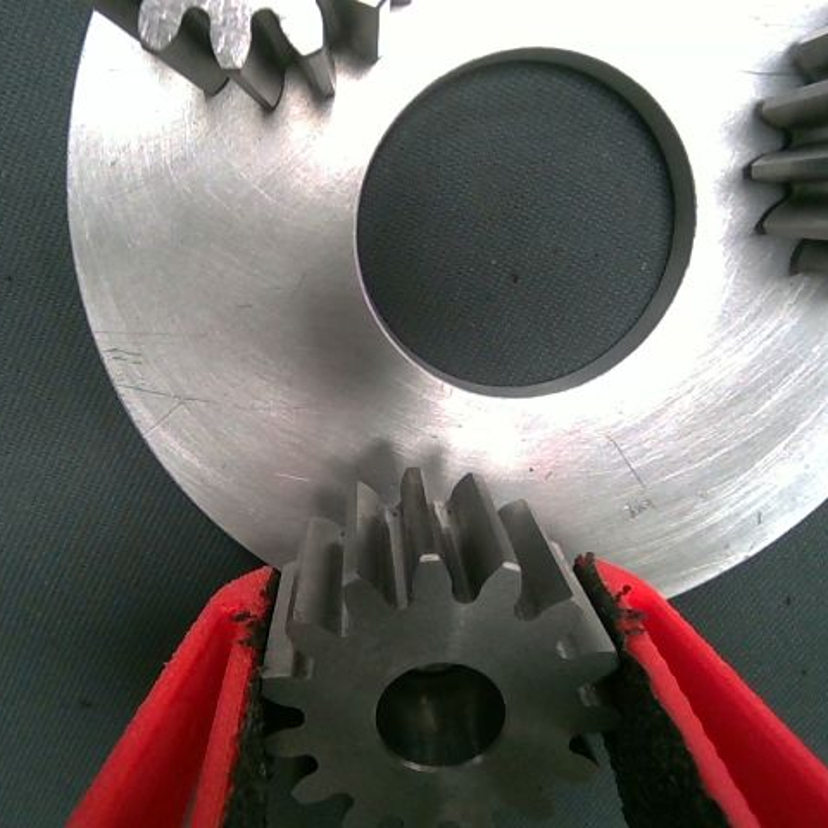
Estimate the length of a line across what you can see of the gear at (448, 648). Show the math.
Actual span: about 3.9 cm
Edge pixels: (268, 648), (613, 648)
Apparent span = 613 - 268 = 345 px
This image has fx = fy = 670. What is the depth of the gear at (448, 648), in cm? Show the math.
Depth = focal length * actual span / apparent span = 670 * 3.9 / 345 = 7.6 cm
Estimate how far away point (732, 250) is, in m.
0.100
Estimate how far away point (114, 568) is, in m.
0.124
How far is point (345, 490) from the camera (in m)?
0.112
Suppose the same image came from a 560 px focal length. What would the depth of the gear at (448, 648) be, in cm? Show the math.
Depth = focal length * actual span / apparent span = 560 * 3.9 / 345 = 6.3 cm
